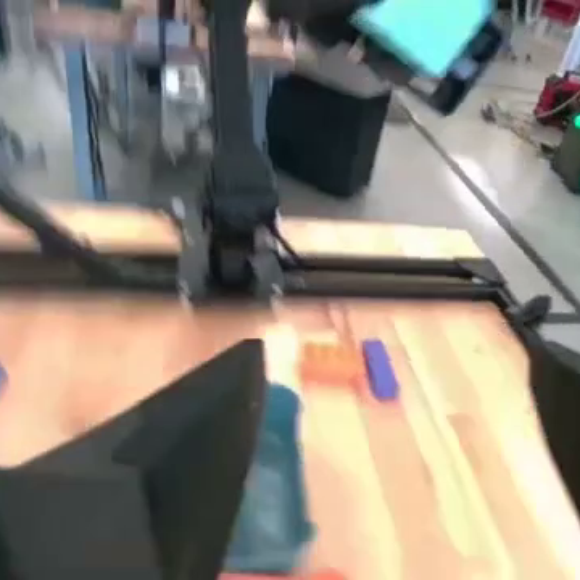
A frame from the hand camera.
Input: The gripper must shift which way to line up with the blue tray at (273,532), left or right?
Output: left
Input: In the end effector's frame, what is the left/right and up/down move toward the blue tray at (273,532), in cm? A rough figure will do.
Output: 6 centimetres to the left / 27 centimetres down
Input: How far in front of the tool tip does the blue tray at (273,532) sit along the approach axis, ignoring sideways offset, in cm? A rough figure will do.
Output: 21 centimetres
